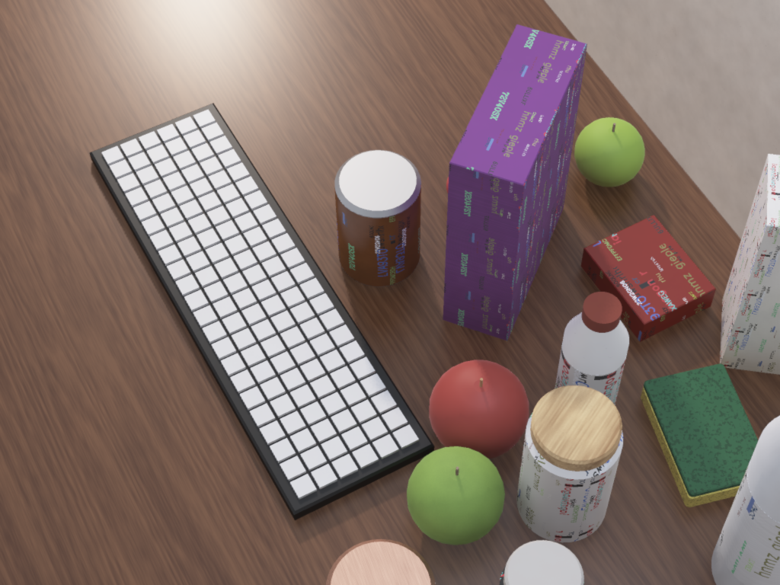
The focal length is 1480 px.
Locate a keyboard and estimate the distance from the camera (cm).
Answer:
[260, 311], 130.0 cm

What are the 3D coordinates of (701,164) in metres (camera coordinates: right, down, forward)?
(0.426, -0.176, 2.031)

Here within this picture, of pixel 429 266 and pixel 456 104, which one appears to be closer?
pixel 429 266

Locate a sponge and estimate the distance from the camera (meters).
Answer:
[701,432], 1.219 meters

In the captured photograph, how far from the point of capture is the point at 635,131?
136.9 centimetres

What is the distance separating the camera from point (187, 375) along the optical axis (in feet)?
4.210

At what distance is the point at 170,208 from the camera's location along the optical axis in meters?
1.369

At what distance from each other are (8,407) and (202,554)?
22.3 centimetres

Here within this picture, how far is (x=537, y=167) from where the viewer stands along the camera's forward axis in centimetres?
115.8

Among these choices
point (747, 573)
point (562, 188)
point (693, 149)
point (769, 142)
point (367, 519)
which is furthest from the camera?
point (693, 149)

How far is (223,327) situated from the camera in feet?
4.247

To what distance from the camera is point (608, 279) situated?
130.5 centimetres

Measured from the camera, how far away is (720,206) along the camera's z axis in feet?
6.656

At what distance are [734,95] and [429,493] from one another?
3.064 ft

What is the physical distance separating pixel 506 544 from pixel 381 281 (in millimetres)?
269

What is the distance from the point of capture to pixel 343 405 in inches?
49.05

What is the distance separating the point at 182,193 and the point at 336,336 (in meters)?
0.215

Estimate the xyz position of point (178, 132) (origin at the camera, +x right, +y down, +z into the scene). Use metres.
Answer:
(-0.203, -0.153, 1.422)

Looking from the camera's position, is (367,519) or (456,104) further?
(456,104)
